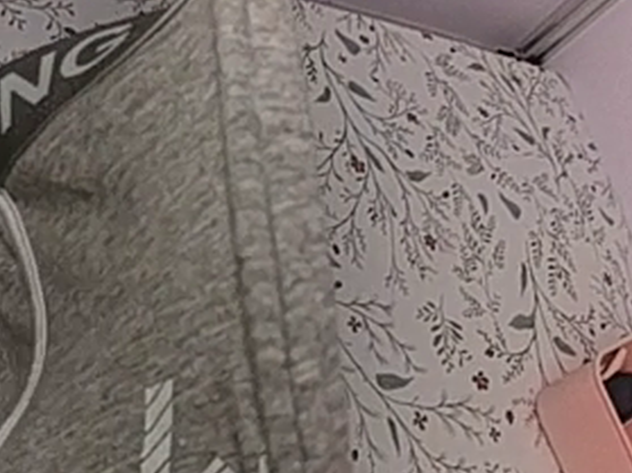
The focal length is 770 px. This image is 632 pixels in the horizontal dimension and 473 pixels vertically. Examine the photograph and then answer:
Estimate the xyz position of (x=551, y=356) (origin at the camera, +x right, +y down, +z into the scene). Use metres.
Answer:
(0.214, 0.107, 0.672)

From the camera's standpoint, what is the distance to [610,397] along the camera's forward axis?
2.015ft

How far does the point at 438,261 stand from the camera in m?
0.65

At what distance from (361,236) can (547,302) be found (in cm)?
21.0

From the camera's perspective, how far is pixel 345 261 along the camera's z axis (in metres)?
0.60

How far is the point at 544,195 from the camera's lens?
791 mm

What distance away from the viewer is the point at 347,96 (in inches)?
27.36

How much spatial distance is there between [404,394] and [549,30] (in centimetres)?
59.5

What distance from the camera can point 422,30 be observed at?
828 mm

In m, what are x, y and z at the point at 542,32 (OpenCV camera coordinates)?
(0.292, -0.269, 0.955)

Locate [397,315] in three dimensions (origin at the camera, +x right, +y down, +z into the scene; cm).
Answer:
(6.4, 6.2, 59.7)

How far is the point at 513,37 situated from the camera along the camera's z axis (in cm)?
95.7

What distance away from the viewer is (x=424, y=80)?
0.77 meters

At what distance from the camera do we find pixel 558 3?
91.0 centimetres
